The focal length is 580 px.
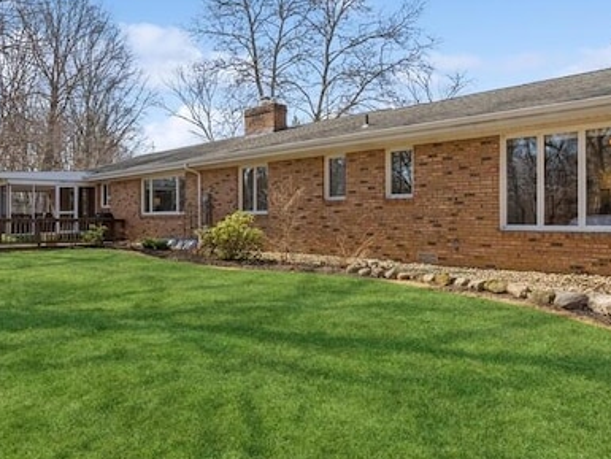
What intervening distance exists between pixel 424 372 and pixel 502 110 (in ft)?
20.2

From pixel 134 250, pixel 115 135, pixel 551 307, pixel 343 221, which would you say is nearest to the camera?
pixel 551 307

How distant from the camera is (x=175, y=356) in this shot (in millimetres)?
4797

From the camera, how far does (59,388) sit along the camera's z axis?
425 centimetres

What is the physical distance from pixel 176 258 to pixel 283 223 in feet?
7.99

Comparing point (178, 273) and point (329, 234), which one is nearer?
point (178, 273)

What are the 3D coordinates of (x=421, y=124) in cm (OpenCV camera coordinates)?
(202, -185, 1022)

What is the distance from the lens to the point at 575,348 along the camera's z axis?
480 cm

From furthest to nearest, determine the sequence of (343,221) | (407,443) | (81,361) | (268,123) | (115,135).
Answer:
1. (115,135)
2. (268,123)
3. (343,221)
4. (81,361)
5. (407,443)

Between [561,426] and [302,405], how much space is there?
156 cm

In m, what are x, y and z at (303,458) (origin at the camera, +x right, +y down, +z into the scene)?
(-0.01, 1.25, 3.23)

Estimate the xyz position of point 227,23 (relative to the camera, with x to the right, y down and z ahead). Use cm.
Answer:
(-393, -1038, 2861)

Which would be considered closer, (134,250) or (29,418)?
(29,418)

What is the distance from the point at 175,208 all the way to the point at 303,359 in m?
13.9

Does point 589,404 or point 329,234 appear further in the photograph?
point 329,234

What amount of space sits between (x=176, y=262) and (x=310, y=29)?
20.1 m

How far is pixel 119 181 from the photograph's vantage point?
814 inches

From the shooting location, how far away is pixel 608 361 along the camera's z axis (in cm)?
450

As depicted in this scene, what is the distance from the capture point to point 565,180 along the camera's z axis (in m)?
8.99

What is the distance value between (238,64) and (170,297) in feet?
77.3

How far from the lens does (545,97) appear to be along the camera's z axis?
9522 mm

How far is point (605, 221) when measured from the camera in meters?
8.59

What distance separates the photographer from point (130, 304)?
692 centimetres
